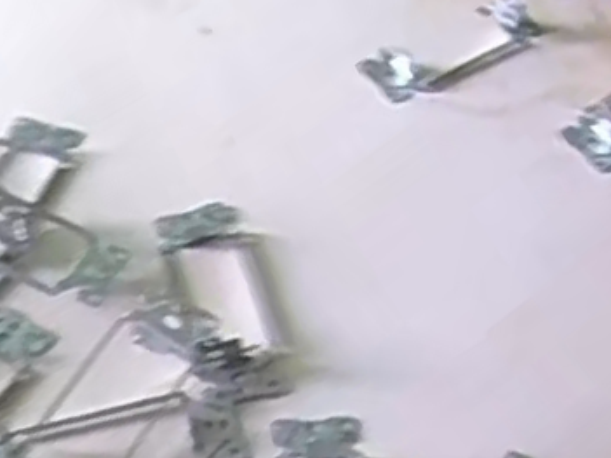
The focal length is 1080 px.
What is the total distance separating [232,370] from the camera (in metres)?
0.463

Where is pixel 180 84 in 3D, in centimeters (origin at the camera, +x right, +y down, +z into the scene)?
(-6.6, -7.7, 57.6)

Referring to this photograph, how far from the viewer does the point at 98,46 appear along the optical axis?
1.937 ft

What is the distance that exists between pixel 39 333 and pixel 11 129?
121 mm

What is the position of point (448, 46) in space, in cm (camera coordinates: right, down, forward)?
(7.7, -9.8, 57.6)

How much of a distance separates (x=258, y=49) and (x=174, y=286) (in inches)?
6.12

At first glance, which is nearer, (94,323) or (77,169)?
(94,323)

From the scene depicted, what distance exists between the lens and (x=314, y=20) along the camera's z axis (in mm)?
589

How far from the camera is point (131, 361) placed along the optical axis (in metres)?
0.476

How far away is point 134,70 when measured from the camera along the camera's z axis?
577mm

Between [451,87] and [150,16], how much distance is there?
0.173 meters

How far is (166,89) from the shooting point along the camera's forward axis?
57.4 centimetres

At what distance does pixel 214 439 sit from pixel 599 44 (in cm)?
30.6

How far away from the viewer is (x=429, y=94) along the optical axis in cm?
55.7

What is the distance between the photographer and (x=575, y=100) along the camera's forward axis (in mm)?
551

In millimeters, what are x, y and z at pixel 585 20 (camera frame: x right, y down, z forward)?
(157, -117, 592)

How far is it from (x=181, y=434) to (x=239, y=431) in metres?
0.024

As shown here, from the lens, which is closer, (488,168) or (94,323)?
(94,323)

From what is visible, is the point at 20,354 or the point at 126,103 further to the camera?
the point at 126,103

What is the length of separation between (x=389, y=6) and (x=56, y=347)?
25.8 centimetres

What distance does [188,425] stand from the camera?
0.437 metres
